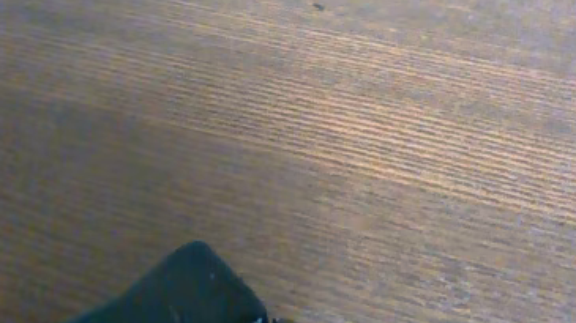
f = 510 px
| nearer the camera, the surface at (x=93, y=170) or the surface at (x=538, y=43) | the surface at (x=93, y=170) |
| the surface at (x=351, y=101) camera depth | 20.2 cm |
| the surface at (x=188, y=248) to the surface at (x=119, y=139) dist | 5.0 cm |
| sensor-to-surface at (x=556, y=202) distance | 19.2 cm |
